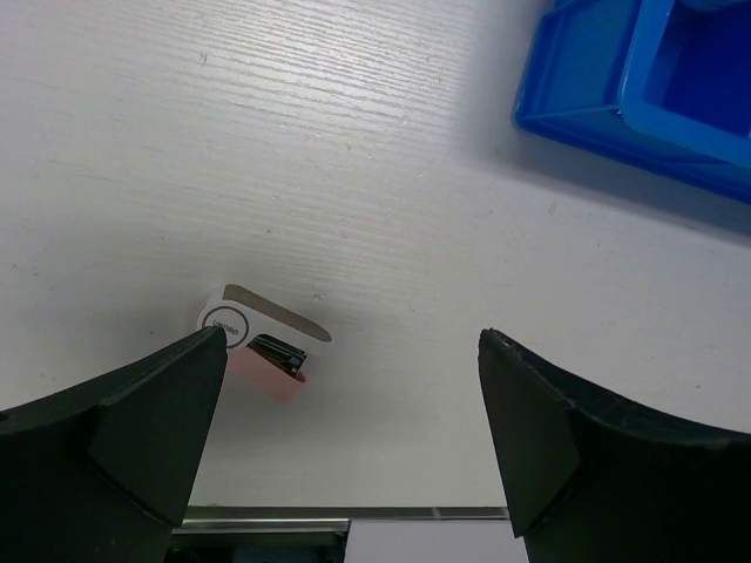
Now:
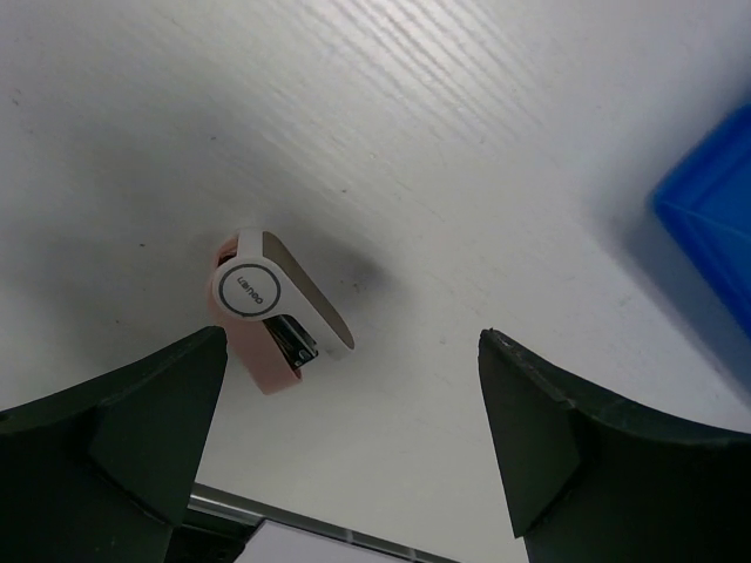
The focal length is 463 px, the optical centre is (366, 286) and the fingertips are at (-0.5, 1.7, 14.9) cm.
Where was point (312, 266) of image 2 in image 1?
[276, 295]
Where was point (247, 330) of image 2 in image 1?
[238, 358]
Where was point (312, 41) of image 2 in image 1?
[193, 144]
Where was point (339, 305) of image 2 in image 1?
[310, 314]
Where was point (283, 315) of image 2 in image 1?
[259, 336]
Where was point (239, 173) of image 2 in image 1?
[190, 252]
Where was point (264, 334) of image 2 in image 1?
[255, 357]
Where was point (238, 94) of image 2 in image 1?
[164, 202]
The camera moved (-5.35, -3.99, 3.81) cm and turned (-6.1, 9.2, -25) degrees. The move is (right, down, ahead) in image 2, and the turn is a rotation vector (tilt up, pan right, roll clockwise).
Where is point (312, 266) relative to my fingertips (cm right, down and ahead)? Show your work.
In image 1: (276, 295)
Lens distortion: small
With the camera's turn undone = (276, 295) rotated by (6.1, -9.2, 25) degrees = (213, 189)
Parallax in x = 213 - 312 = -99 px
Pixels from centre = 213 - 366 = -153 px
Depth = (focal length × move right - pixels from centre × move ahead) / parallax = (463 × (-5.35) - (-153) × 3.81) / (-99) = (-2477.05 - (-582.93)) / (-99) = -1894.12 / (-99) = 19.1 cm
Right of the camera = (x - centre x) × depth / focal length = (312 - 366) × 19.1 / 463 = -2.2 cm
Down from the camera = (y - centre y) × depth / focal length = (266 - 286) × 19.1 / 463 = -0.8 cm
From the fingertips = (right, down, depth) - fingertips = (-2.2, -0.8, 19.1) - (-0.5, 1.7, 14.9) = (-1.7, -2.5, 4.2) cm
Between the fingers? no
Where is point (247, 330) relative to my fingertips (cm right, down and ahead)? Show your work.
In image 1: (238, 358)
Lens distortion: small
With the camera's turn undone = (238, 358) rotated by (6.1, -9.2, 25) degrees = (147, 232)
Parallax in x = 147 - 247 = -100 px
Pixels from centre = 147 - 366 = -219 px
Depth = (focal length × move right - pixels from centre × move ahead) / parallax = (463 × (-5.35) - (-219) × 3.81) / (-100) = (-2477.05 - (-834.39)) / (-100) = -1642.66 / (-100) = 16.4 cm
Right of the camera = (x - centre x) × depth / focal length = (247 - 366) × 16.4 / 463 = -4.2 cm
Down from the camera = (y - centre y) × depth / focal length = (330 - 286) × 16.4 / 463 = 1.6 cm
From the fingertips = (right, down, depth) - fingertips = (-4.2, 1.6, 16.4) - (-0.5, 1.7, 14.9) = (-3.7, -0.1, 1.5) cm
Between the fingers? maybe
